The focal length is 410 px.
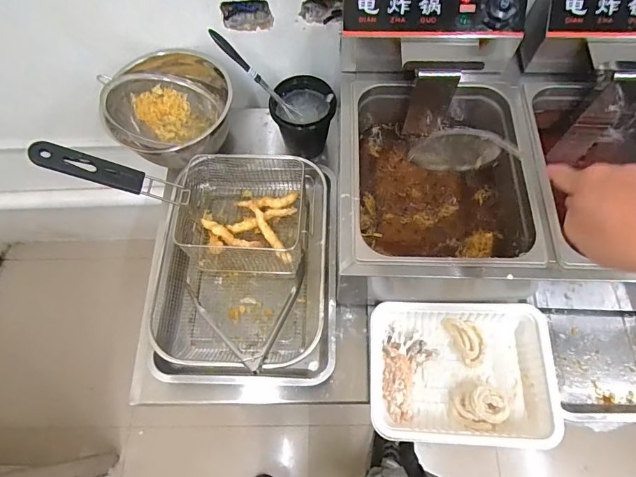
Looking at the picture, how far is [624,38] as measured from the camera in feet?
1.962

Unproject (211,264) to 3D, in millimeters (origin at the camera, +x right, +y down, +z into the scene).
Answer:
(-191, 46, 729)

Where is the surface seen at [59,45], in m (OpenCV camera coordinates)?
(-0.683, -0.508, 1.072)

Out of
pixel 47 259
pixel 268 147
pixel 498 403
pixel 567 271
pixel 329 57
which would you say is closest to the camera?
pixel 567 271

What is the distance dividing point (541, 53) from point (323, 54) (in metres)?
0.371

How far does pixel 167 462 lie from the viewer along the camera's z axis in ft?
4.349

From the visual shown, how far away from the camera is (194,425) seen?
1.359 metres

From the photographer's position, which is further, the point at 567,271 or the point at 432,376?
the point at 432,376

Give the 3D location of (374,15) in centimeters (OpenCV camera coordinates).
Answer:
(8.3, -32.9, 60.0)

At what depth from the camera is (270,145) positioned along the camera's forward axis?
0.942 meters

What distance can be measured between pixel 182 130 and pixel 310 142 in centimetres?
24.6

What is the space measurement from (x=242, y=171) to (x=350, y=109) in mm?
242

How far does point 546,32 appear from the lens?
0.605 m

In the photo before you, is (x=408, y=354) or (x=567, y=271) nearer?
(x=567, y=271)

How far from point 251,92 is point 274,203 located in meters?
0.309

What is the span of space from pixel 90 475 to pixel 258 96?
115.8cm

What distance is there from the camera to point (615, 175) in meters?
0.321

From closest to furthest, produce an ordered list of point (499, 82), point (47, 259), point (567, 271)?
point (567, 271) < point (499, 82) < point (47, 259)

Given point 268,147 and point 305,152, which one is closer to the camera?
point 305,152

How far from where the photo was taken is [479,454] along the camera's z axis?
1.333 meters

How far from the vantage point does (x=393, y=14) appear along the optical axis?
1.962 feet

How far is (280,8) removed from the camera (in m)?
0.688

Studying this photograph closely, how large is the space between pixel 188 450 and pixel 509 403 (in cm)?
111.5
